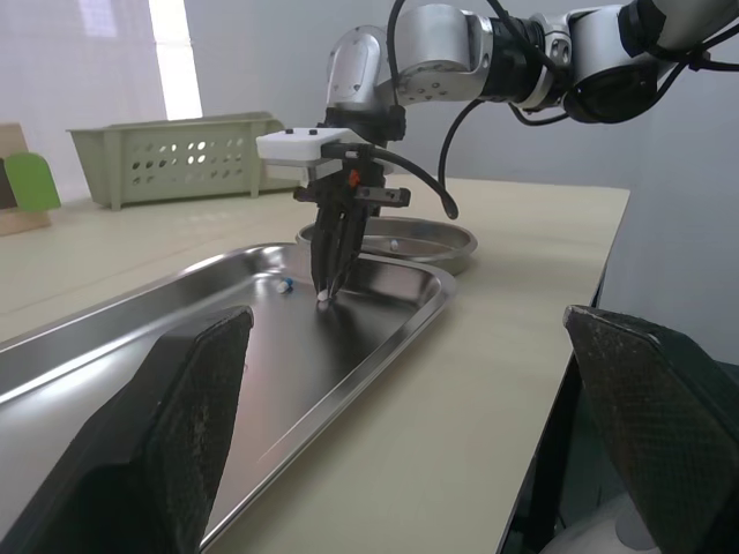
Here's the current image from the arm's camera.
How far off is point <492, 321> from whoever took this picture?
Roughly 30.3 centimetres

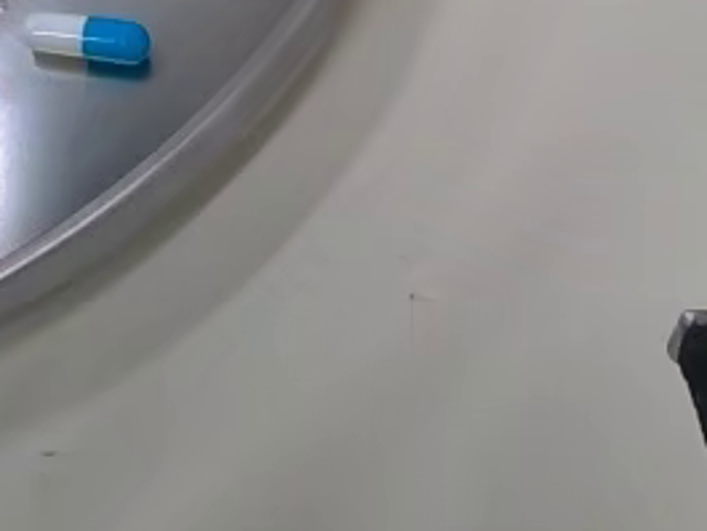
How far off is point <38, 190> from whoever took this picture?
Roughly 16.8 centimetres

